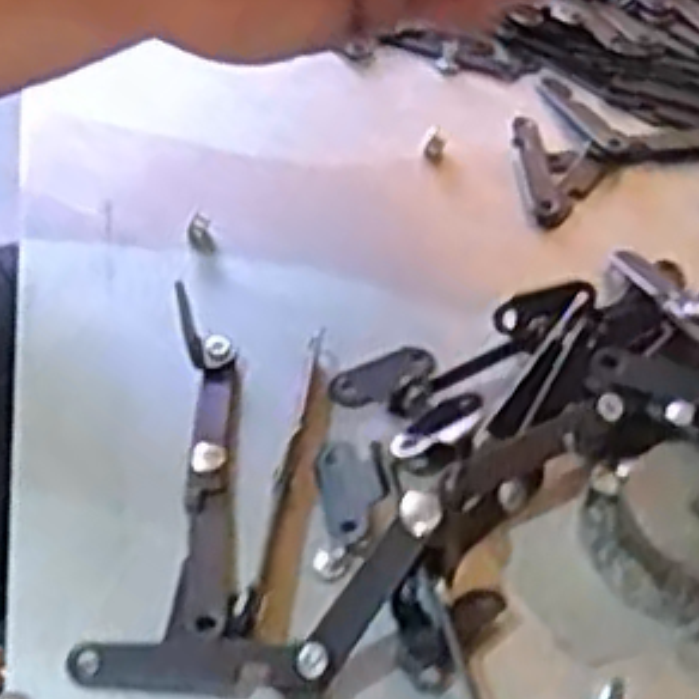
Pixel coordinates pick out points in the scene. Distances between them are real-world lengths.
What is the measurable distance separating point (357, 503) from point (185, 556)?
40 mm

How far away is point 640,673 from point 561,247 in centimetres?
14.1

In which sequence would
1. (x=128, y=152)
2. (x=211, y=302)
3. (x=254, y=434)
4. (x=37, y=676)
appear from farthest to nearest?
(x=128, y=152), (x=211, y=302), (x=254, y=434), (x=37, y=676)

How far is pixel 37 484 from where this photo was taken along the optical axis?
11.85 inches

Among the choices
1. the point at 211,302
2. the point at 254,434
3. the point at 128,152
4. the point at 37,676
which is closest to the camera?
the point at 37,676

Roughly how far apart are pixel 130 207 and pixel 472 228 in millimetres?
98

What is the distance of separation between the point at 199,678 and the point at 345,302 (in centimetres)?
12.1

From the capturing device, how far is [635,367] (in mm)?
322

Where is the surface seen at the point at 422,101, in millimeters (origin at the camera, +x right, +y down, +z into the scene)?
(23, -80, 433)

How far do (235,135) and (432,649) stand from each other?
0.198 m

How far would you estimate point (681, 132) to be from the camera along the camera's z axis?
42.1 centimetres

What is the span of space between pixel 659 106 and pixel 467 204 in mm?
82

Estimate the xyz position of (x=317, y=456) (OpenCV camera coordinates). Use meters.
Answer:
(-0.008, 0.025, 0.310)

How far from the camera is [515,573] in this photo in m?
0.292

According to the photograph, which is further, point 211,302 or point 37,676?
point 211,302

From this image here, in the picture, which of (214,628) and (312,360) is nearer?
(214,628)

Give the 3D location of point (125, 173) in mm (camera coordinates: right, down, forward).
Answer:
(-66, -52, 390)

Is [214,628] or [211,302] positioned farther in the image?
[211,302]

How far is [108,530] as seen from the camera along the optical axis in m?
0.291

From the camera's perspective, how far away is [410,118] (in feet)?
1.397

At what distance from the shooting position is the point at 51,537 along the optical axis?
288 millimetres

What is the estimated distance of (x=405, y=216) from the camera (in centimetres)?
38.7

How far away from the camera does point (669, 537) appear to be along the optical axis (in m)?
0.292
